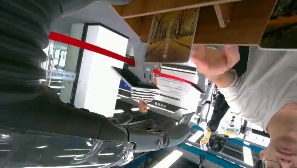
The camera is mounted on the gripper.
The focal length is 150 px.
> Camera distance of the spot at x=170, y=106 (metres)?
roughly 7.74 metres
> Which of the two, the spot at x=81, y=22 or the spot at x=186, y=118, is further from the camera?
the spot at x=186, y=118
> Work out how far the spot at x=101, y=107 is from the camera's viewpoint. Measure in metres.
roughly 3.72 metres
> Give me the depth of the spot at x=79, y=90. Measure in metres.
roughly 3.45 metres
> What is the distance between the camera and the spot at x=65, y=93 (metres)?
roughly 3.57 metres
